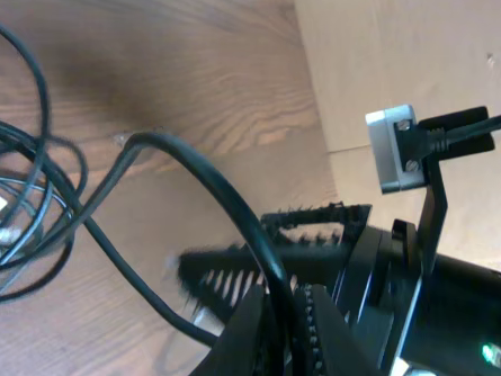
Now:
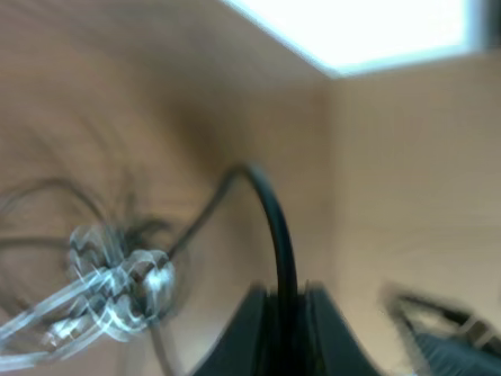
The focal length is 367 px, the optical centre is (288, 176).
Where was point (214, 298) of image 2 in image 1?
[146, 284]
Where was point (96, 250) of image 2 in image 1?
out of view
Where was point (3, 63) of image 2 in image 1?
out of view
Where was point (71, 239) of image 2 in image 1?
out of view
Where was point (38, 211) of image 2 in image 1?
out of view
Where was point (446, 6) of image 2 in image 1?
out of view
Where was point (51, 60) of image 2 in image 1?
out of view
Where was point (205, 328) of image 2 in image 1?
[141, 323]
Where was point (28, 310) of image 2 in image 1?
out of view
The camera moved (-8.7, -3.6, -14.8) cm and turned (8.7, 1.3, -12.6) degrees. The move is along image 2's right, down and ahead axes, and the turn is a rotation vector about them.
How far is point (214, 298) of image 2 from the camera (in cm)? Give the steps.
Match in image 1: (146, 284)
Lens distortion: small
With the camera's turn undone = (146, 284) rotated by (-8.7, -1.3, 12.6) degrees = (101, 311)
Disparity in x = 101 - 214 = -113 px
Pixels from centre = 101 - 288 = -187 px
Depth = (focal length × move right - pixels from centre × move ahead) / disparity = (367 × (-8.7) - (-187) × (-14.8)) / (-113) = (-3192.9 - 2767.6) / (-113) = -5960.5 / (-113) = 52.7 cm
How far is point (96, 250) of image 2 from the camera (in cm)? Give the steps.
Match in image 1: out of view, so can't triangulate
Depth by eye ≈ 36.5 cm
